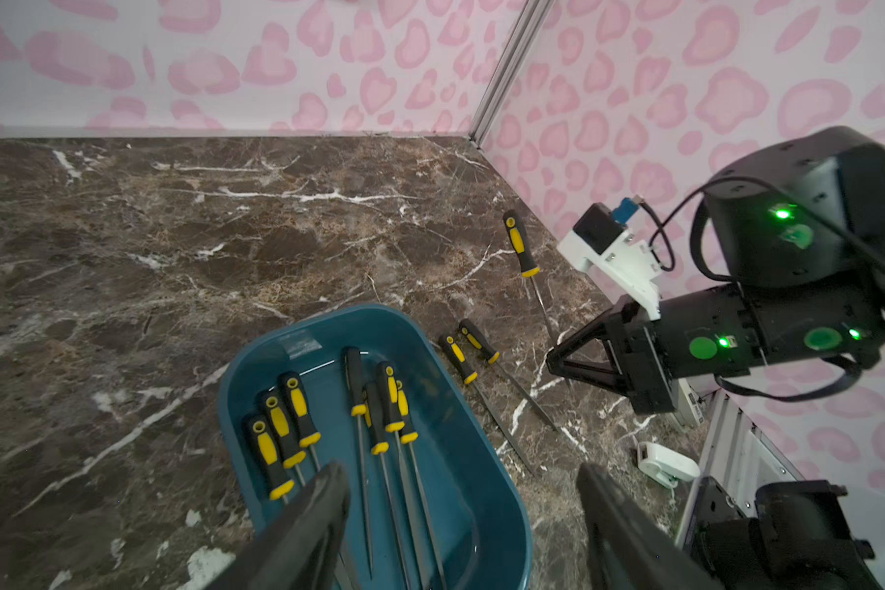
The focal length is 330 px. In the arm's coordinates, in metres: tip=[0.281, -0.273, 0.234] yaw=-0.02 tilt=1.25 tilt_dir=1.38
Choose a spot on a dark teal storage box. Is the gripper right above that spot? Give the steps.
Dark teal storage box: pixel (477, 509)
Where the gripper would land: (325, 563)
Error right in the image ≈ 0.119 m
Error up in the image ≈ 0.040 m
Image right, in the arm's axes = (cos(yaw), sin(yaw)) = (cos(-0.02), sin(-0.02)) = (1.000, -0.020)
Image up, in the arm's axes = (-sin(yaw), cos(yaw)) = (0.020, 1.000)
Move = error right × image right + error up × image up = 0.119 × (1.000, -0.020) + 0.040 × (0.020, 1.000) = (0.120, 0.038) m
Goal = tip + move = (0.281, -0.273) + (0.120, 0.038) = (0.401, -0.235) m
Distance to move = √(0.120² + 0.038²) = 0.126 m
Lined up (within 0.02 m)? 0.126 ≥ 0.02, so no
